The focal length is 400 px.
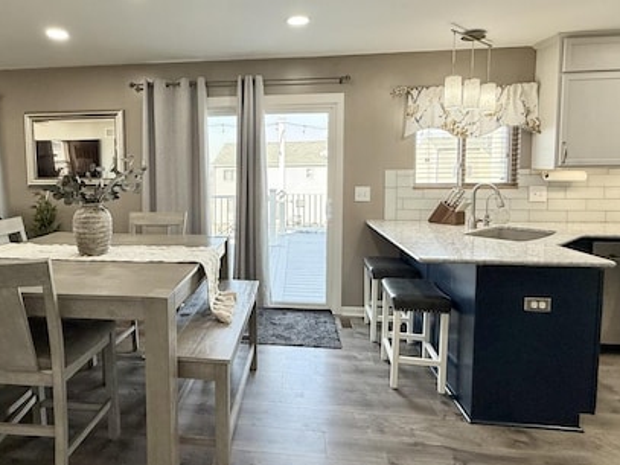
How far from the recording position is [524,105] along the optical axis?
3.63 m

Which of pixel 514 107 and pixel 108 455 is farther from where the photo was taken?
pixel 514 107

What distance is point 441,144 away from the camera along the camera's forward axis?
3780mm

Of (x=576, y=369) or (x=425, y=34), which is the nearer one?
(x=576, y=369)

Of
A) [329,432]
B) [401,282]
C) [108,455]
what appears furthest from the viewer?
[401,282]

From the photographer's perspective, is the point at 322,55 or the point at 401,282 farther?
the point at 322,55

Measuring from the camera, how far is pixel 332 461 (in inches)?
79.0

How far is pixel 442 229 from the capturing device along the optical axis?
3.38 meters

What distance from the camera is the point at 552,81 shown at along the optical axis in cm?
346

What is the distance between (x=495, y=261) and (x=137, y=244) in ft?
6.68

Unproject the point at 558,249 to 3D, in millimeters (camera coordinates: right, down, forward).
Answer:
(1370, 73, 2565)

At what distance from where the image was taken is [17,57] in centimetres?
312

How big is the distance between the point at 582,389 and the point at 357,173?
2133 millimetres

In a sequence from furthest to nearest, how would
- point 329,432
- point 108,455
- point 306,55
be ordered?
point 306,55 > point 329,432 > point 108,455

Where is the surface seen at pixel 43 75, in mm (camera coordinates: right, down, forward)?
(-2681, -1578, 3518)

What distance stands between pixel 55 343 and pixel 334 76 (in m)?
3.08

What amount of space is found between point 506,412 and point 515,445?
185 millimetres

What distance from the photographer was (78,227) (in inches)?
80.6

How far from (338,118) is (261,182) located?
0.92 meters

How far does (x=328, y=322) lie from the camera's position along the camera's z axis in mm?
3689

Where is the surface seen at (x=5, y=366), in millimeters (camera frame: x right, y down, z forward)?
(-1207, 531, 1461)

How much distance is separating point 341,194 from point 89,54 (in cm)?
261

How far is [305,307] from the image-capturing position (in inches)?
156
